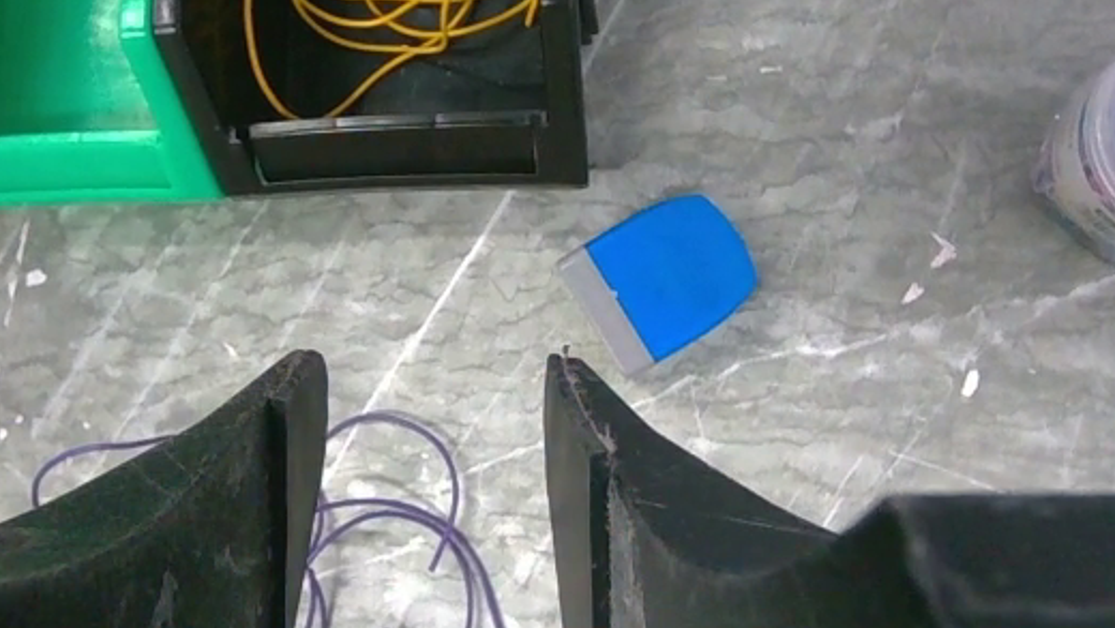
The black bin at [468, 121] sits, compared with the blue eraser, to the left in the photo.
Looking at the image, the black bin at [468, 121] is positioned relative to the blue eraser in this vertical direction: up.
